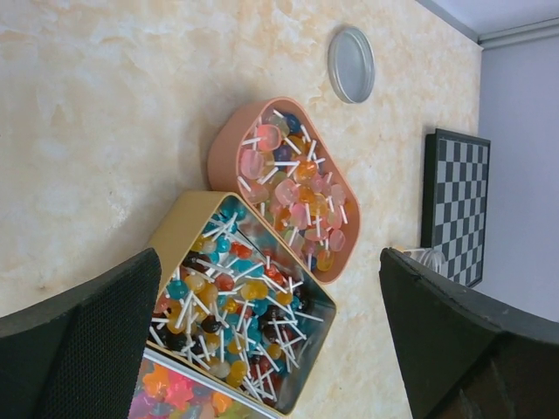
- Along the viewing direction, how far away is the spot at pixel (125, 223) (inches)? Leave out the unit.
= 10.3
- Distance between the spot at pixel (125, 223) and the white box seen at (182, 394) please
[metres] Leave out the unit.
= 0.136
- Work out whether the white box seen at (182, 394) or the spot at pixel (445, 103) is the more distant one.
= spot at pixel (445, 103)
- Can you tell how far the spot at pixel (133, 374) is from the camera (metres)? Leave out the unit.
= 0.117
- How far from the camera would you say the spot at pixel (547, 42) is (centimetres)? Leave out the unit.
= 77.9
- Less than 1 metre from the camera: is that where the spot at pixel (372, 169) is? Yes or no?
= Yes.
